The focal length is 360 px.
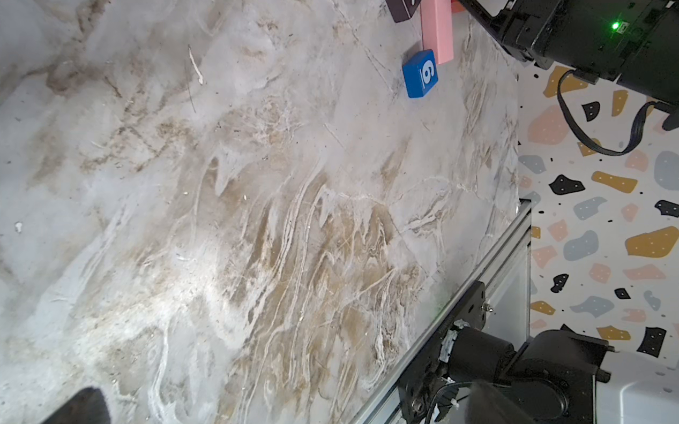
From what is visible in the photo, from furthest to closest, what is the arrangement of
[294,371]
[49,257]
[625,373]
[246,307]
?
[625,373], [294,371], [246,307], [49,257]

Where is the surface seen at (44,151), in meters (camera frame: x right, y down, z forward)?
(-0.126, -0.024, 0.136)

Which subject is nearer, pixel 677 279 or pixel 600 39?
pixel 600 39

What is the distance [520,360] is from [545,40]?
288mm

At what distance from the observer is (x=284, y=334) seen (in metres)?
0.262

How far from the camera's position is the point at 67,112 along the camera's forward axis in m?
0.141

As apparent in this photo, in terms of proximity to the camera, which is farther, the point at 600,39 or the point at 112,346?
the point at 600,39

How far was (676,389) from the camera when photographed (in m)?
0.342

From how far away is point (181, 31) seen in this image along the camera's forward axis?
0.173 metres

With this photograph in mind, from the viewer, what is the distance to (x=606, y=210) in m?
0.592

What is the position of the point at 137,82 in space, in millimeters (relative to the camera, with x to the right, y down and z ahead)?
(-98, -59, 161)

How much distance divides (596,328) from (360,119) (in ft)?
1.975

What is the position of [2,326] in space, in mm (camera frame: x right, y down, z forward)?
(-142, 45, 134)

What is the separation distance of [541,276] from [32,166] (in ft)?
2.410

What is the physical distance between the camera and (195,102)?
185mm

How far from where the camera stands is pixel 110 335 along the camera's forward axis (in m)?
0.168

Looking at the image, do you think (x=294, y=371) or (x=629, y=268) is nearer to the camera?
(x=294, y=371)

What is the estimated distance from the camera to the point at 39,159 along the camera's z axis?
0.136 m

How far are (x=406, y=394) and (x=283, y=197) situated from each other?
26.6cm

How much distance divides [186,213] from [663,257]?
0.656 m

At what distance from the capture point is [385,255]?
346 mm

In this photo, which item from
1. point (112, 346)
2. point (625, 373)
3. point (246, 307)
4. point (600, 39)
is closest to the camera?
point (112, 346)

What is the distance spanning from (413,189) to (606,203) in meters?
0.379
